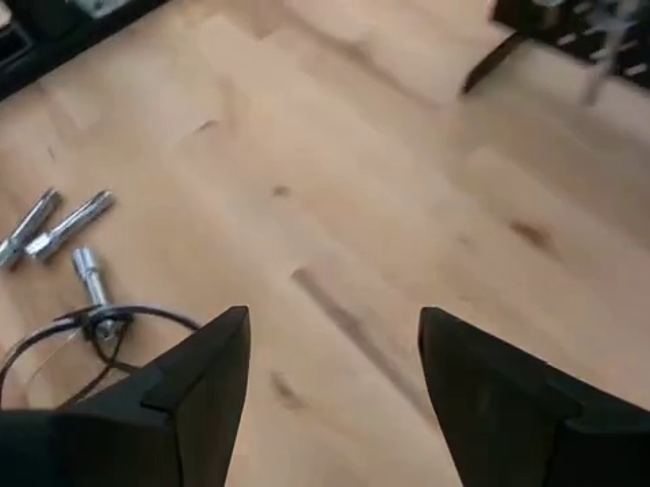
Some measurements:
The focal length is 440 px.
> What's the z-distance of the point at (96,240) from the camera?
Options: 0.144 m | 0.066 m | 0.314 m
0.314 m
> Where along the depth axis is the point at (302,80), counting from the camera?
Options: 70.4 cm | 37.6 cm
37.6 cm
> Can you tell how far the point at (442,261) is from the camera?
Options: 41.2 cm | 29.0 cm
29.0 cm
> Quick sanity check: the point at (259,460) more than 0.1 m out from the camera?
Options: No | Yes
Yes
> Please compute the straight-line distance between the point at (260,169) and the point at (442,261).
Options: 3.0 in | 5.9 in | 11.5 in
5.9 in
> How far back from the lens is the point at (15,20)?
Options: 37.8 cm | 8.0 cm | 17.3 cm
37.8 cm
